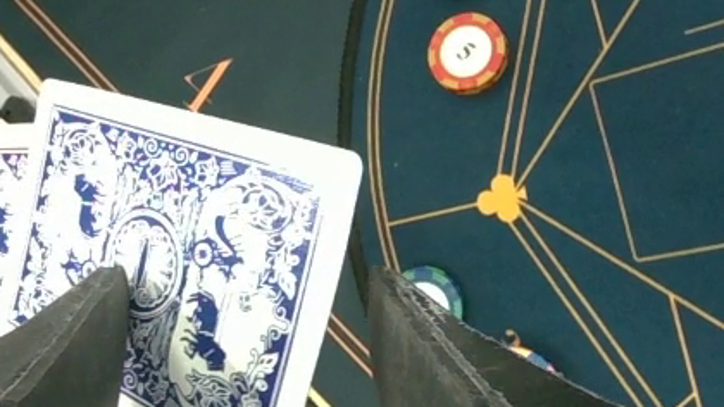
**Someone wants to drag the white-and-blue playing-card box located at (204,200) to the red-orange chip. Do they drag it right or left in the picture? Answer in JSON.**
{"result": "right"}

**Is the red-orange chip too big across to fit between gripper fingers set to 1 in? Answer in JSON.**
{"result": true}

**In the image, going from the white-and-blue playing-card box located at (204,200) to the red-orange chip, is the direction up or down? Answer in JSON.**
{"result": "up"}

